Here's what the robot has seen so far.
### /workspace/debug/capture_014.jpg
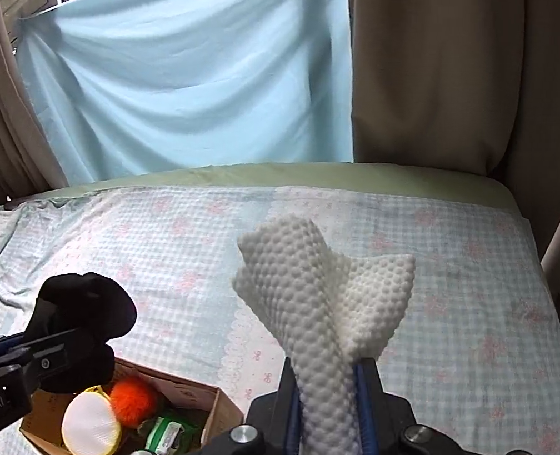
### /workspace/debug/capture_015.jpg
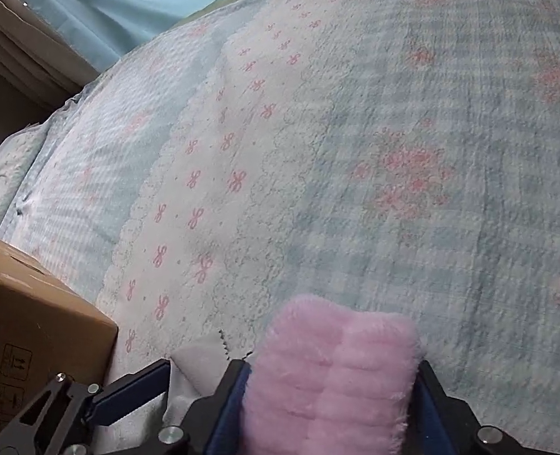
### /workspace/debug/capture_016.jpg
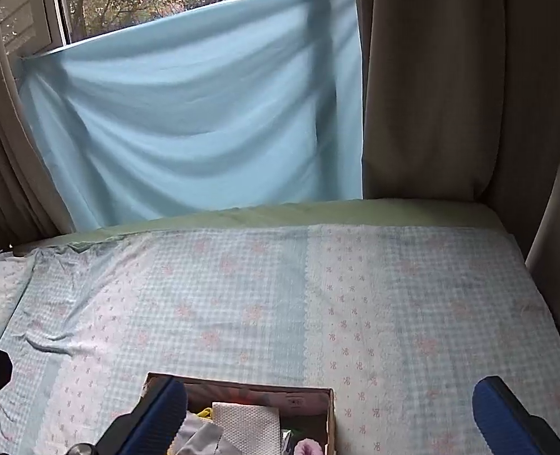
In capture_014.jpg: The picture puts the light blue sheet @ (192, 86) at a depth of 100 cm.
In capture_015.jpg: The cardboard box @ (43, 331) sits 17 cm from the camera.
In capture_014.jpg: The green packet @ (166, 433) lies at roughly 37 cm from the camera.
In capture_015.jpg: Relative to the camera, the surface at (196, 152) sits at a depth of 27 cm.
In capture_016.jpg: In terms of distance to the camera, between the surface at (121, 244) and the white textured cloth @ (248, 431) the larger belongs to the surface at (121, 244).
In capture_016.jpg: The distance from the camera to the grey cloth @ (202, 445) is 43 cm.
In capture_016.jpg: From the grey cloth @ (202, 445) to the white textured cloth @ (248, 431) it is 8 cm.
